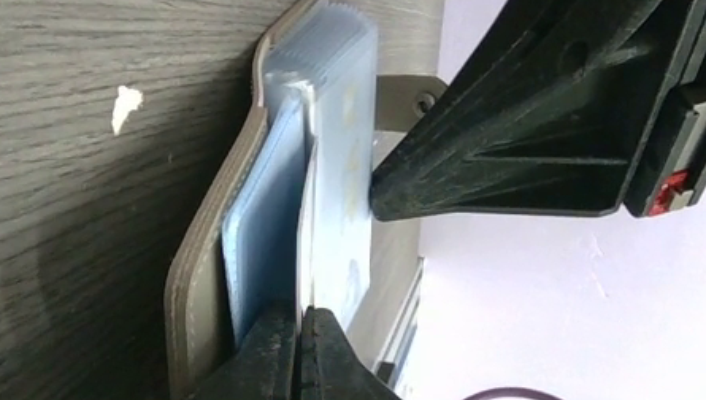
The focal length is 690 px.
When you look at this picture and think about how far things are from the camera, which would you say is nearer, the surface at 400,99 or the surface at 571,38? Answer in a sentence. The closer one is the surface at 571,38.
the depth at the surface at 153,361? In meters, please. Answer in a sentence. It's 0.135 metres away.
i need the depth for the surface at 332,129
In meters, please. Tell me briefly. Around 0.174 metres.
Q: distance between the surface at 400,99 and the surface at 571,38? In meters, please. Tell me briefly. Approximately 0.070 metres.
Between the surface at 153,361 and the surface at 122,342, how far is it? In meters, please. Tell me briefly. ~0.014 metres
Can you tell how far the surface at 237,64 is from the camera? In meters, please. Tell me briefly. About 0.162 metres.
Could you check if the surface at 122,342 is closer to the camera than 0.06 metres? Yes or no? no
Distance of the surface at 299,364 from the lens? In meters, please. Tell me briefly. Roughly 0.107 metres from the viewpoint.
